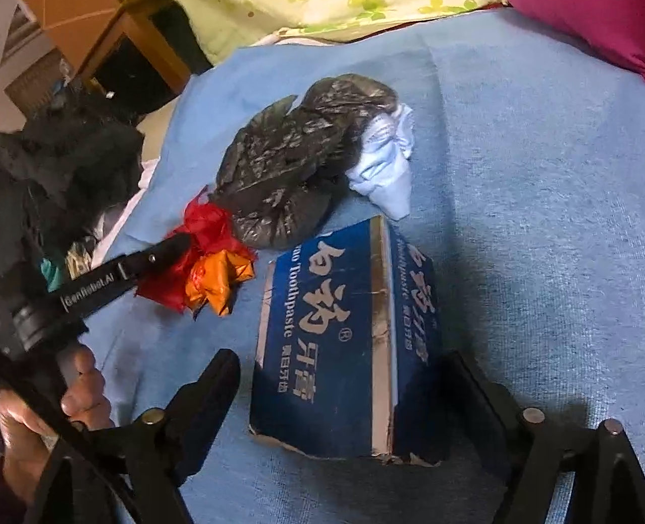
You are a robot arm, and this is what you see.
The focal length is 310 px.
(1) Depth reading at the blue toothpaste box at (345,341)?
Solution: 0.096 m
(2) What depth does the camera see the red ribbon at (204,225) at?
Solution: 0.211 m
(3) Work out which of the white paper wad at (385,164) and the orange wrapper at (219,280) is closer to the camera.
Solution: the white paper wad
(4) The crumpled black plastic bag at (285,164) or pixel (314,483): which one is nearer the camera?
Solution: pixel (314,483)
(5) Straight-line distance, the crumpled black plastic bag at (285,164) to the orange wrapper at (219,280)?
Solution: 0.090 m
(6) Does pixel (534,153) appear deeper in the image than pixel (514,312)?
Solution: yes
